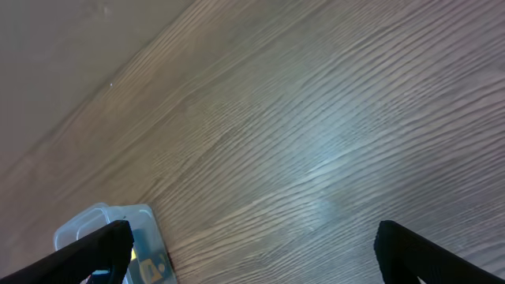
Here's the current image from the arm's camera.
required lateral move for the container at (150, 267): Left
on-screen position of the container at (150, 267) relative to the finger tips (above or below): Below
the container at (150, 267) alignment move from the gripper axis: 16.0 cm left / 27.9 cm down
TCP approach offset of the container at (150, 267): 21.0 cm
